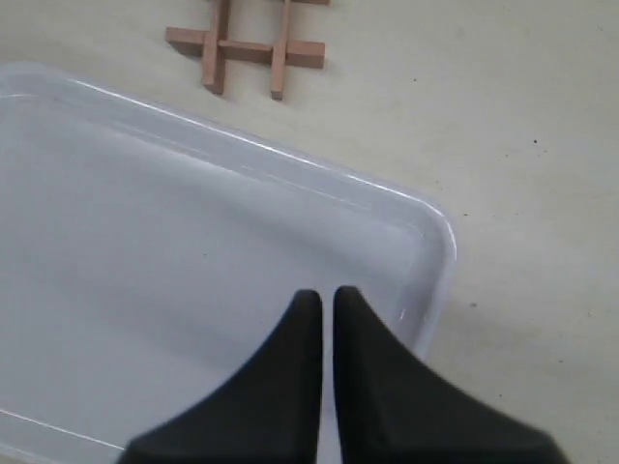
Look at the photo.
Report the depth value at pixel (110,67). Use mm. 245 mm.
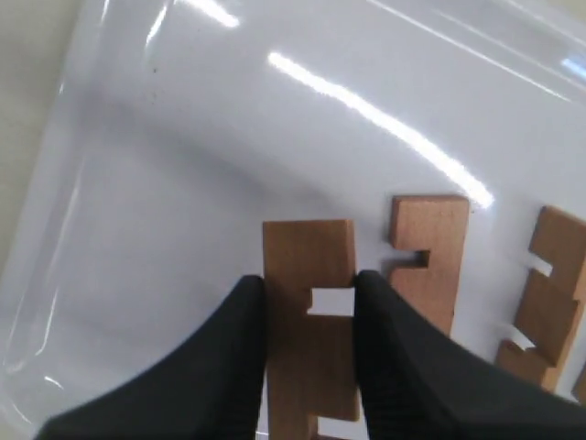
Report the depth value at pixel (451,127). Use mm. 151 mm.
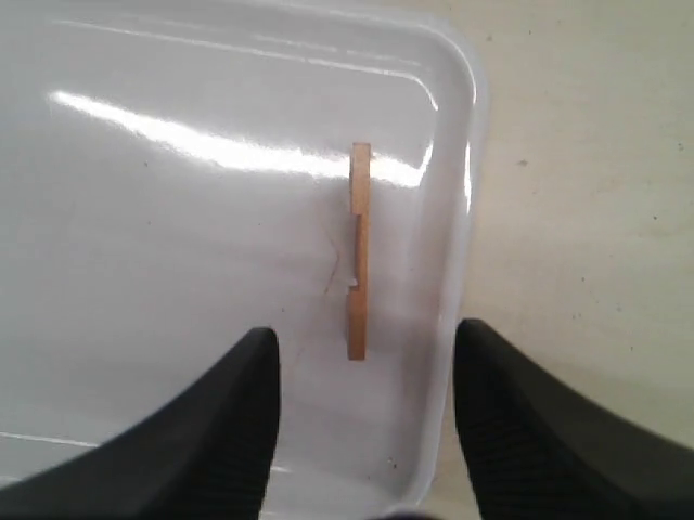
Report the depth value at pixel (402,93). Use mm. 208 mm.
